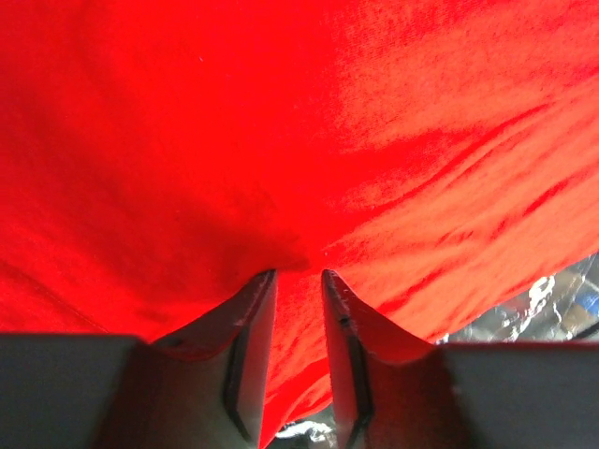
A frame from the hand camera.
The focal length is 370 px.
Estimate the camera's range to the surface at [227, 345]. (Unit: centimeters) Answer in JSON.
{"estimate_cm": 7}
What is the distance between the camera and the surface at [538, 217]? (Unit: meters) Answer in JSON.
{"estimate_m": 0.20}
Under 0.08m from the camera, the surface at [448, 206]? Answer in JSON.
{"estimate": false}
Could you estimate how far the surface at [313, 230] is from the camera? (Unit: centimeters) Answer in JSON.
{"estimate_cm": 14}
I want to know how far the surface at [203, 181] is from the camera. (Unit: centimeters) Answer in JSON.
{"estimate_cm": 11}
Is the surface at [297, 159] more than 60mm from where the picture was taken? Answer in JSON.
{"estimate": true}
